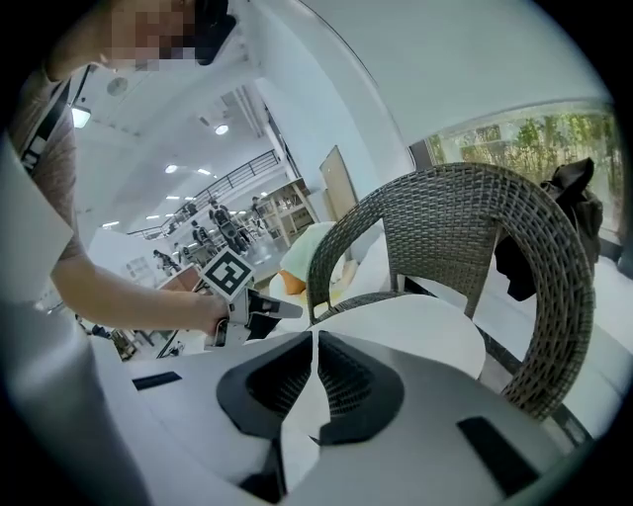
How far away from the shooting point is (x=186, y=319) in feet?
0.543

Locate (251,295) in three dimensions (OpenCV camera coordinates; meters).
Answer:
(-0.107, 0.062, 0.217)

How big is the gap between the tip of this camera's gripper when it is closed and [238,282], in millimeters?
137

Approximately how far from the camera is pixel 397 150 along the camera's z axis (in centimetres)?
55.8

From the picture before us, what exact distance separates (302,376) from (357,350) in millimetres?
47

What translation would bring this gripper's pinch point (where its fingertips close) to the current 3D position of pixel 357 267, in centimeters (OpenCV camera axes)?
(18.1, -0.1, 57.8)

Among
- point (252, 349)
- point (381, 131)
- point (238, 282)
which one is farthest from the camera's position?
point (381, 131)

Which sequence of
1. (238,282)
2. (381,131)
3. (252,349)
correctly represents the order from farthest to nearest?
(381,131) > (238,282) > (252,349)

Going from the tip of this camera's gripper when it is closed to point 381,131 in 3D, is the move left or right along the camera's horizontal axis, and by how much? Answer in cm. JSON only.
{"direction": "right", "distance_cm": 28.0}

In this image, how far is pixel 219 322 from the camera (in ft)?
0.596

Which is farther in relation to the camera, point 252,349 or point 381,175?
point 381,175

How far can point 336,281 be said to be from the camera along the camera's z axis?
633 mm

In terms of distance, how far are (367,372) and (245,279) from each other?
192mm

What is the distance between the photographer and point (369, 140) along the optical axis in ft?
1.768

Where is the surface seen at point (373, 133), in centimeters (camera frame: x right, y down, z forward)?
(23.4, -53.9, 52.9)

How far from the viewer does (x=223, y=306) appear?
0.598ft

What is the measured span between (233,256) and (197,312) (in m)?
0.099

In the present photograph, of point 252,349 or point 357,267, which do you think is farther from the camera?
point 357,267

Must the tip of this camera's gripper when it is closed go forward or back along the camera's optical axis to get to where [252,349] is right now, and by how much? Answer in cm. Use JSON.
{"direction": "back", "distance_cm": 3.6}

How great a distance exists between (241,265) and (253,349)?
15.9 centimetres

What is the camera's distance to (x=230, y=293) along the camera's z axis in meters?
0.181

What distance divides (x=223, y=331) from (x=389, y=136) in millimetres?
868

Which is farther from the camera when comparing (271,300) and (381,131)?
(381,131)

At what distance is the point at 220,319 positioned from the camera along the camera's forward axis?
183 millimetres

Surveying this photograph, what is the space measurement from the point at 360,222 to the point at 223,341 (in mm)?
298

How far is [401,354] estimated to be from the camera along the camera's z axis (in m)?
0.065

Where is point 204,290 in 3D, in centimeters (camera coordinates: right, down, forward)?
(-17.4, 5.1, 18.9)
